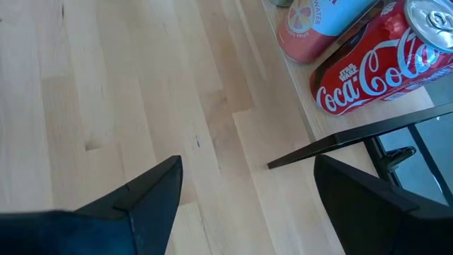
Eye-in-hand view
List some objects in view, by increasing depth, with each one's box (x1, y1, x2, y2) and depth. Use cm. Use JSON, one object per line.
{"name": "red Coca-Cola can", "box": [310, 0, 453, 115], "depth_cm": 16.3}
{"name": "red Coca-Cola can", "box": [382, 65, 453, 101], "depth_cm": 20.3}
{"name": "black metal frame", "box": [268, 103, 453, 169], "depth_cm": 22.6}
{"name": "red Coca-Cola can", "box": [277, 0, 379, 63], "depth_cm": 23.0}

